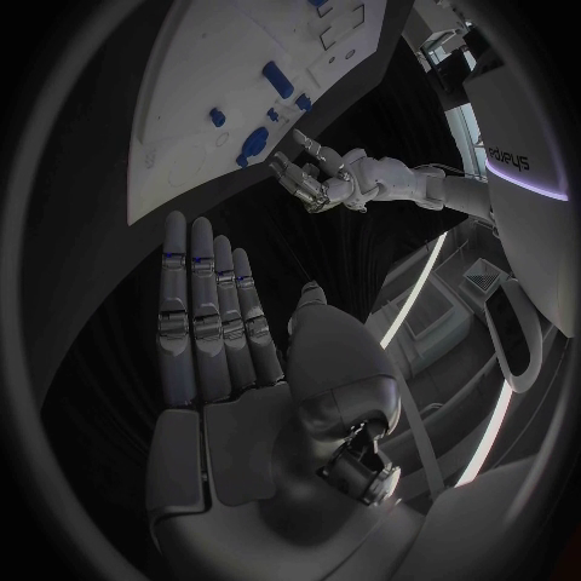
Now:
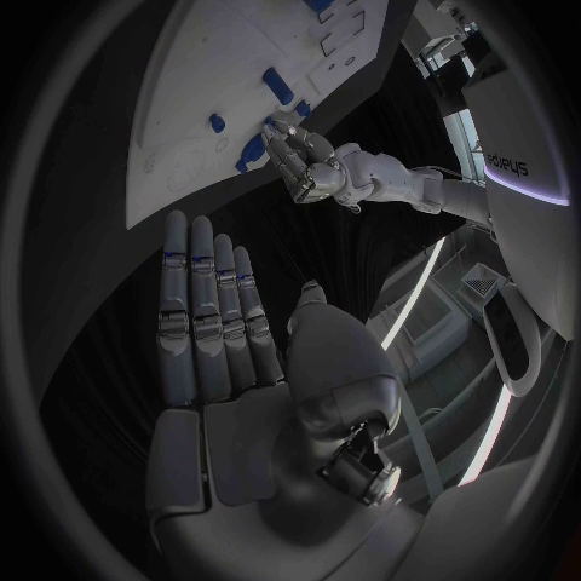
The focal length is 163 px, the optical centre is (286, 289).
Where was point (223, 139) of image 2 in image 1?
[223, 134]
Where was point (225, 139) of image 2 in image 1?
[226, 134]
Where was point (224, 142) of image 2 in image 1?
[225, 136]
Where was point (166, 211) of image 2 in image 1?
[166, 209]
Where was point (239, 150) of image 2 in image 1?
[239, 145]
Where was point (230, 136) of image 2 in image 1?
[231, 130]
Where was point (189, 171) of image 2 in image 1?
[190, 166]
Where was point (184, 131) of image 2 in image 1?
[185, 126]
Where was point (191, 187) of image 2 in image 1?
[192, 182]
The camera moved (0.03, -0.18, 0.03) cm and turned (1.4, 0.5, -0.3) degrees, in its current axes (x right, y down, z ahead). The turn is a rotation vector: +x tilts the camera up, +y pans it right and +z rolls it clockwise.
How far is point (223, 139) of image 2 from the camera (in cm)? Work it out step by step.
Match in image 1: (223, 134)
Lens distortion: too large to triangulate
Depth by eye ≈ 18.1 cm
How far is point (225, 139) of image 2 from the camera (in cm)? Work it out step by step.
Match in image 1: (226, 134)
Lens distortion: too large to triangulate
Depth by eye ≈ 18.5 cm
